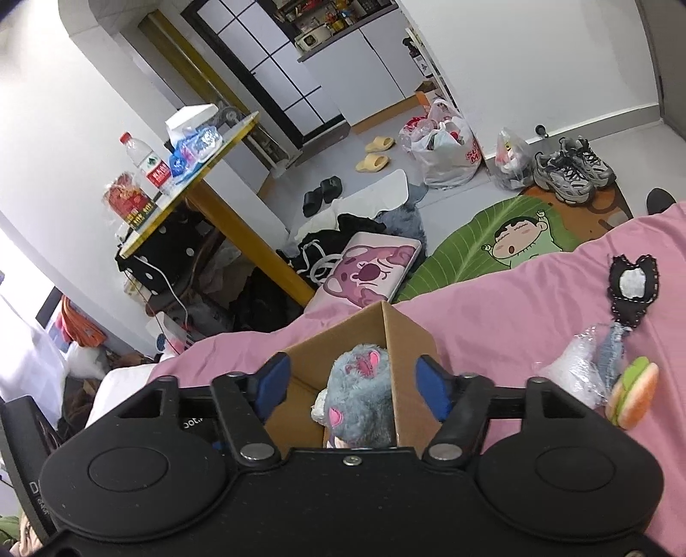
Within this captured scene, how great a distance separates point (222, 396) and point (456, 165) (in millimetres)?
1238

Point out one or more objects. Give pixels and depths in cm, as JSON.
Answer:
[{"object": "pink bed", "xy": [515, 300], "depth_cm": 29.2}, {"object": "cardboard box", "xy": [343, 343], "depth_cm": 29.8}, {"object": "grey plush", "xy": [365, 386], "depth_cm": 23.2}]

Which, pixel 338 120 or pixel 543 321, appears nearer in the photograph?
pixel 543 321

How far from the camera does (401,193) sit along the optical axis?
4.545 ft

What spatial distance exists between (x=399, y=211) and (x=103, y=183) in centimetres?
142.5

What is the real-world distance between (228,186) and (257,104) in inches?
63.83

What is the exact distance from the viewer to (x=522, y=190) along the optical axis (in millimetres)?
986

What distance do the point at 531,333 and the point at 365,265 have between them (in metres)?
0.82

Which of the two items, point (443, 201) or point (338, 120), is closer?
point (443, 201)

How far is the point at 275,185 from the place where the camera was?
103.18 inches

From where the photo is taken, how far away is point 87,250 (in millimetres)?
1094

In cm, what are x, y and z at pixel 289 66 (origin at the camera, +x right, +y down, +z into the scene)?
(-54.8, -189.5, 229.9)

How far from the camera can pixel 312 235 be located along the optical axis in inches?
50.49

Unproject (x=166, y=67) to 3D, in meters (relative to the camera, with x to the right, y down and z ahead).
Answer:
(-1.735, -2.005, 2.092)

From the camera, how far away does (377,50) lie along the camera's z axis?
174.8cm

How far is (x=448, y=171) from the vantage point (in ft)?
3.81

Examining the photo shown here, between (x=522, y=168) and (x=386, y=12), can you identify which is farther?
(x=386, y=12)

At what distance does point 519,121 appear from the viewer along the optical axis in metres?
0.96
